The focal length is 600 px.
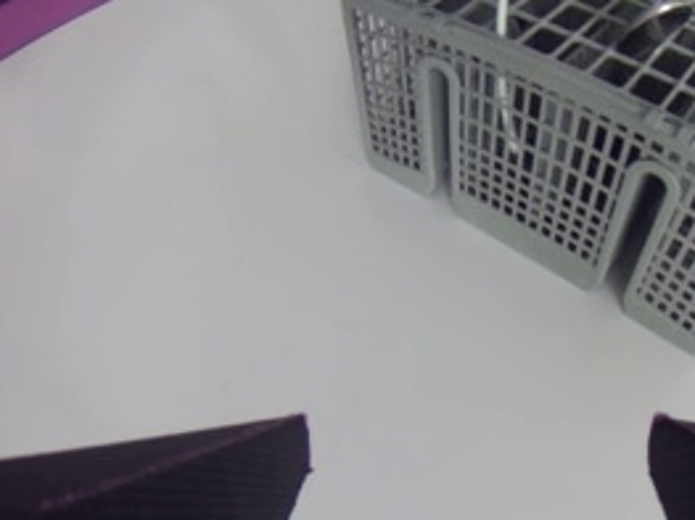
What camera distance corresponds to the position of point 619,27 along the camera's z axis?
201mm

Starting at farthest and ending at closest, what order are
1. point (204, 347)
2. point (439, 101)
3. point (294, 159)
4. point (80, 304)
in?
1. point (294, 159)
2. point (80, 304)
3. point (204, 347)
4. point (439, 101)

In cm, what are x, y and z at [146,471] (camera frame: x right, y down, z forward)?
(-2.4, 2.3, 6.4)

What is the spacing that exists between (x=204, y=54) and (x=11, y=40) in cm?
26.7

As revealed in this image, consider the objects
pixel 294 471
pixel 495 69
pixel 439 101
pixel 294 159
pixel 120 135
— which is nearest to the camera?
pixel 294 471

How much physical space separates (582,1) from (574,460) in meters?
0.194

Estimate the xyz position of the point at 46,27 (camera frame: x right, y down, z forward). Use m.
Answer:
(-0.314, -0.227, 0.520)

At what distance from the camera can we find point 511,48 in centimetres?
19.9

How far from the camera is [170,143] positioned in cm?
38.0

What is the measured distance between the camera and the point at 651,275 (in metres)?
0.228

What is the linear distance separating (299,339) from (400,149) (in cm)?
10.8

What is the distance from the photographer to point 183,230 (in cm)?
33.4

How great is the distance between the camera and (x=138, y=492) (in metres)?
0.061

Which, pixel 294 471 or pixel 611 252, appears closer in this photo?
pixel 294 471

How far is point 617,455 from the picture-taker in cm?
22.5

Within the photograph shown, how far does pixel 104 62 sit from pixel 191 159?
6.89 inches

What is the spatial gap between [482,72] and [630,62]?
0.058m

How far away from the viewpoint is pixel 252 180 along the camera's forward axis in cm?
34.7

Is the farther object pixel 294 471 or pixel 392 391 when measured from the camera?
pixel 392 391

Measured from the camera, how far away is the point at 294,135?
0.363 m

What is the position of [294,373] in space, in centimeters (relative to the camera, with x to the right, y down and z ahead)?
(-2.5, 5.2, 27.3)

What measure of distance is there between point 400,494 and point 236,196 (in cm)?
19.1

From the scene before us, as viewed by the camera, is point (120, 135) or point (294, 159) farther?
point (120, 135)
